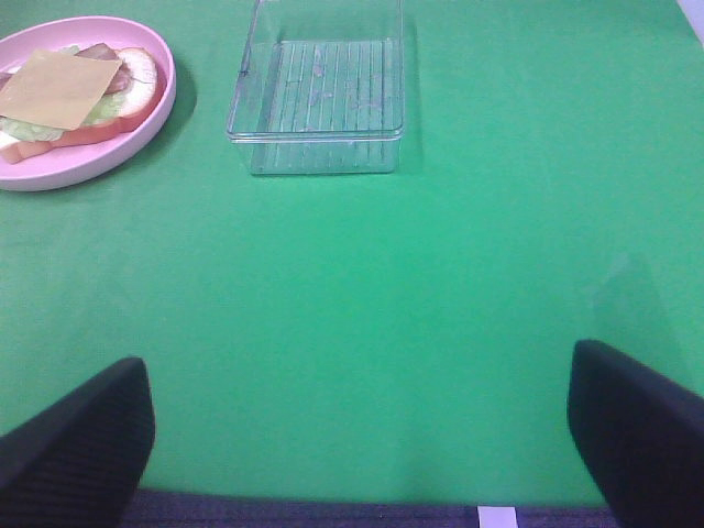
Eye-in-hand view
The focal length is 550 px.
From where the fingers are now, what move reaches the bread slice? Give all three directions.
(A) left 169 millimeters, then down 23 millimeters, then forward 389 millimeters
(B) left 169 millimeters, then up 23 millimeters, then forward 389 millimeters
(C) right 169 millimeters, then down 23 millimeters, then forward 389 millimeters
(D) right 169 millimeters, then up 23 millimeters, then forward 389 millimeters
-> (B)
How far must the end effector move forward until its tips are level with the plate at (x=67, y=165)?
(A) 533 millimeters
(B) 353 millimeters
-> (B)
Which way is the plate from the fingertips, left or right, and how far?
(A) left 226 millimeters
(B) right 226 millimeters
-> (A)
